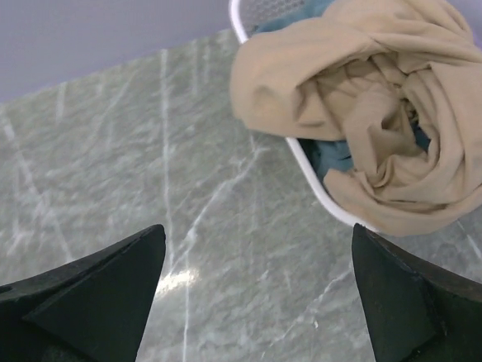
Q1. Does the end effector need a leftward or rightward shift to align with the tan cloth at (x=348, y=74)? Format: JSON
A1. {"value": "right"}

Q2. Does the end effector need a leftward or rightward shift to align with the white lattice basket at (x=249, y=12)? Format: JSON
A2. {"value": "left"}

Q3. What's the remaining forward stroke to the white lattice basket, in cm? Format: JSON
A3. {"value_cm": 35.3}

